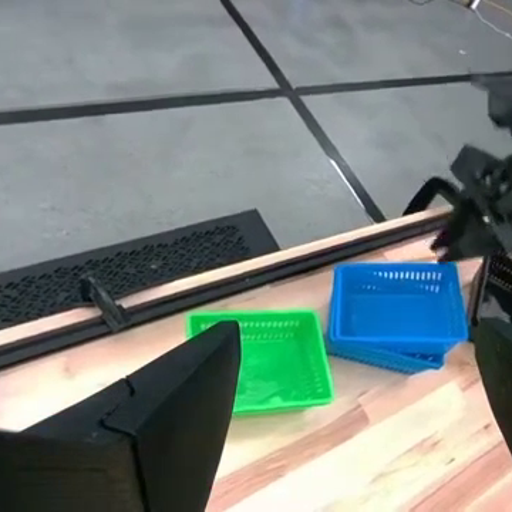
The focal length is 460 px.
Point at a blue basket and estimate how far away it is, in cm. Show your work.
Location: (398, 312)
Edges: (398, 263), (398, 352)
Size in the image = 352 − 263 = 89 px
True size ≈ 12.0 cm
Depth = focal length × true size / size in the image = 460 × 12.0 / 89 = 62.0 cm
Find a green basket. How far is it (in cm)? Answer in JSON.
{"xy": [285, 371], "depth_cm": 57.2}
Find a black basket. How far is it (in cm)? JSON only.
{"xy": [508, 296], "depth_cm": 76.4}
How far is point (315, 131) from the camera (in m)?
2.31
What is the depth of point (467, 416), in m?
0.62
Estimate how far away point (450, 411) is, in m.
0.62
